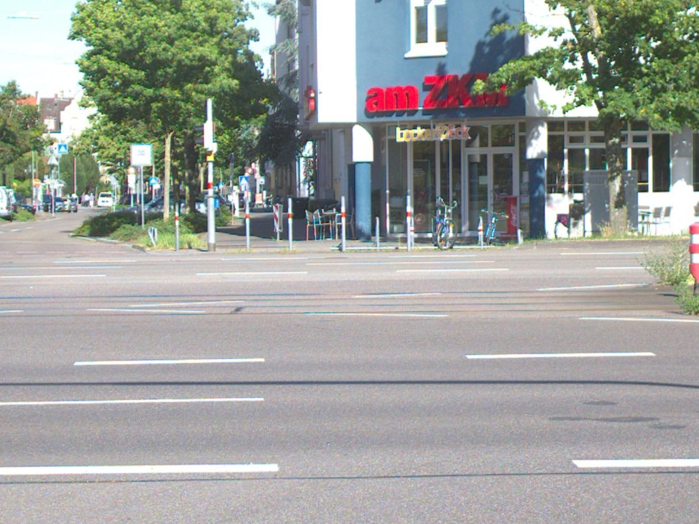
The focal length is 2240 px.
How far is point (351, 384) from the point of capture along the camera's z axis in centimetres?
1525

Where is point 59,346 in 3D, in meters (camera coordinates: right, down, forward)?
(-2.44, 0.70, 18.85)

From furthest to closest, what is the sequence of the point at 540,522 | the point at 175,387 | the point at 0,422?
the point at 175,387
the point at 0,422
the point at 540,522

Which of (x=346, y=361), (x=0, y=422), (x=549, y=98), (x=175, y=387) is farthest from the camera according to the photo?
(x=549, y=98)

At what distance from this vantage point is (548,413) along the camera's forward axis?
13.5 metres

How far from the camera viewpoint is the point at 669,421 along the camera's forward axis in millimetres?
13066

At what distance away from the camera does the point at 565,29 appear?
55.0 meters

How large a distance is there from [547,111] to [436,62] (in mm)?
3472

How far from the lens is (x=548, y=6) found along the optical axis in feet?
177

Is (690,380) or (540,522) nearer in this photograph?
(540,522)

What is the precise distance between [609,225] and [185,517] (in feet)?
125

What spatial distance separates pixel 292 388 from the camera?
15211 millimetres

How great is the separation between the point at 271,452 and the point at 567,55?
35896mm

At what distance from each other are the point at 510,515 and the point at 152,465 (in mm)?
2308

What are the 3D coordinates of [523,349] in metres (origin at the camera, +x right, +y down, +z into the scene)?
(1.40, 0.70, 18.04)

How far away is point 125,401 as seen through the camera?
47.6ft

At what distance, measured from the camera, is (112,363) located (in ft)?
56.1

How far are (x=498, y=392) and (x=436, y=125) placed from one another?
4167cm

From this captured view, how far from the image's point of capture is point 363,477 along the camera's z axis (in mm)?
10866

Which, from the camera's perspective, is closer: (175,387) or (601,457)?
(601,457)

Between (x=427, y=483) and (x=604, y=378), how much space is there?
532cm

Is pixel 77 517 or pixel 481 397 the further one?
pixel 481 397

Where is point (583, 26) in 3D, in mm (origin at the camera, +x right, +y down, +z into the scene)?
(4654, -4665, 44573)
